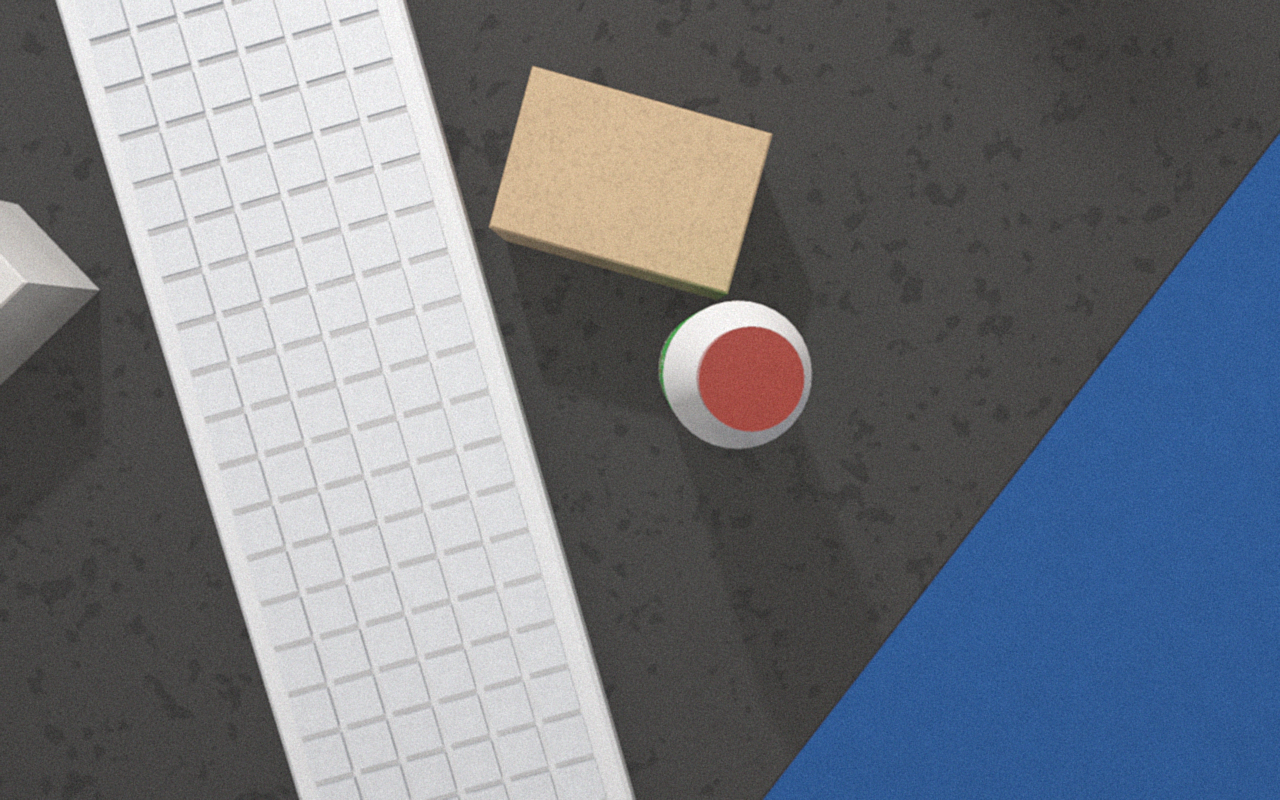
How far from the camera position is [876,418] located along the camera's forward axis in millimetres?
423

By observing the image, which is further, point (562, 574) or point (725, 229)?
point (562, 574)

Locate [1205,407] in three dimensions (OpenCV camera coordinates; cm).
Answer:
(73.5, 1.0, 133.9)

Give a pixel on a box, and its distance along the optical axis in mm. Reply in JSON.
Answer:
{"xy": [629, 184], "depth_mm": 370}

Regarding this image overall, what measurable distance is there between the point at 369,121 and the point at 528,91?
7.4 cm

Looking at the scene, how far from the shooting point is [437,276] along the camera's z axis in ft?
1.32

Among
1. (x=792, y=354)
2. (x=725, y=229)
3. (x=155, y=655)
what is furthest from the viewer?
(x=155, y=655)

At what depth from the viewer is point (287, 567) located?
408 millimetres

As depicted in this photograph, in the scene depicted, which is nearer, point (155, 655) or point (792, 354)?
point (792, 354)

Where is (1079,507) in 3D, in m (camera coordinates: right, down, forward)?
(0.574, 0.140, 1.345)

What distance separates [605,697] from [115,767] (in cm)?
20.7

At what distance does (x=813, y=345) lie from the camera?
16.59 inches

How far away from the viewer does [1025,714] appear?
1359 mm

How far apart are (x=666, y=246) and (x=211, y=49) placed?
194 millimetres

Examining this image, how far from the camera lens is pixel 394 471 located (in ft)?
1.34

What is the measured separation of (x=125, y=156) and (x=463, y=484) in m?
0.18

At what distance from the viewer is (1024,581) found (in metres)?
1.35

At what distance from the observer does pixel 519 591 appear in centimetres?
40.9
